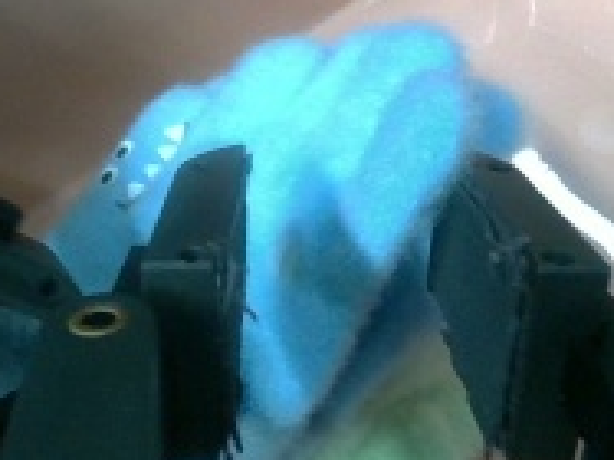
does the spot at pixel (205, 399) exceed 3.4 cm in distance from the camera
Answer yes or no. Answer: Yes.
How far back from the lens is the spot at pixel (218, 241)? Answer: 8.0 cm.
For this image, determine the depth of the spot at pixel (316, 211). Answer: 10.7 cm.
Given the spot at pixel (126, 392) and the spot at pixel (408, 353), return the one closer to the camera. Answer: The spot at pixel (126, 392).
For the spot at pixel (415, 402) and the spot at pixel (402, 241), whose distance to the camera is larger? Answer: The spot at pixel (415, 402).
